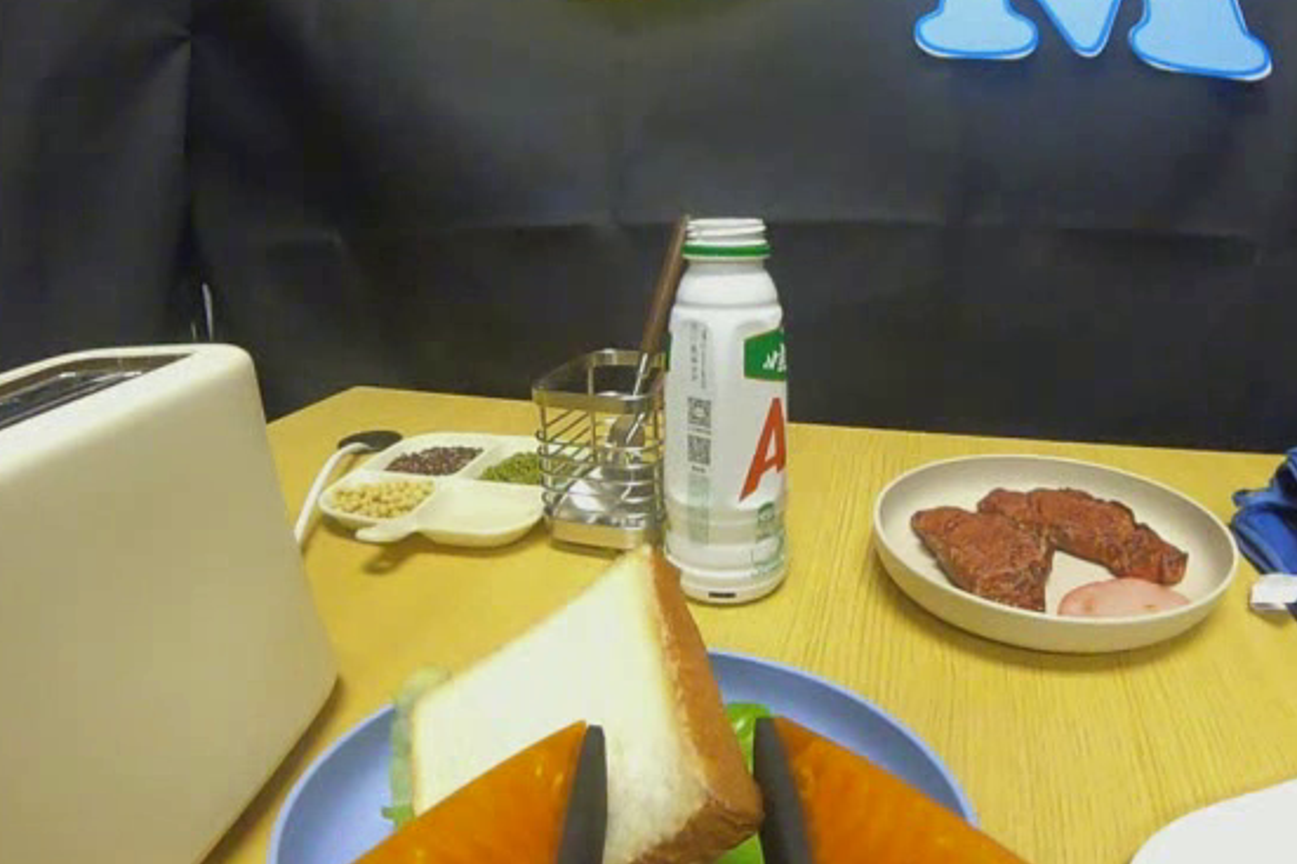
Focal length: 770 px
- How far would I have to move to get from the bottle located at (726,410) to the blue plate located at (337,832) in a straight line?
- The distance is about 9.8 inches.
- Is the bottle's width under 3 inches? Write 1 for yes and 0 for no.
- 1
